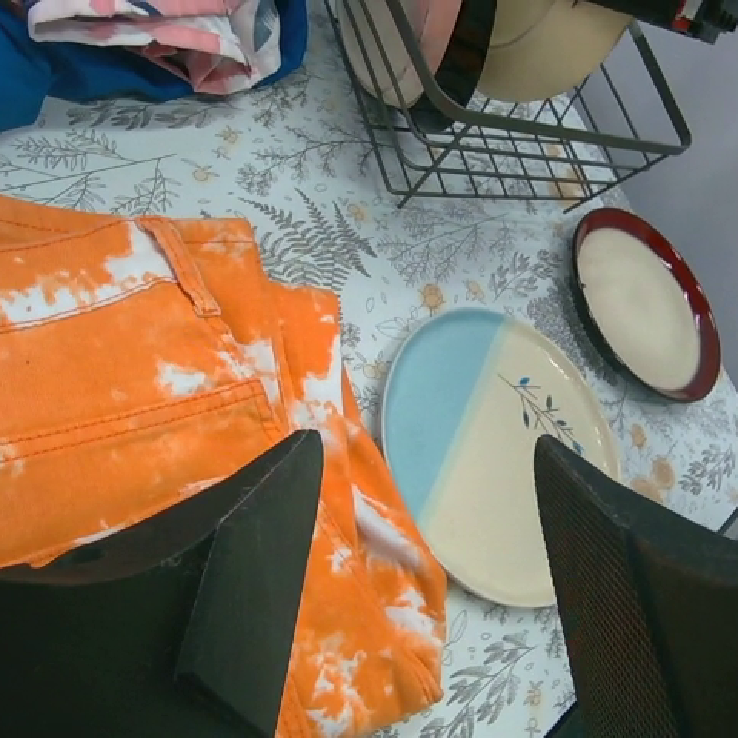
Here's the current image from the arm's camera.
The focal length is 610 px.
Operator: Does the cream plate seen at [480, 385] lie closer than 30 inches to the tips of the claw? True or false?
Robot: True
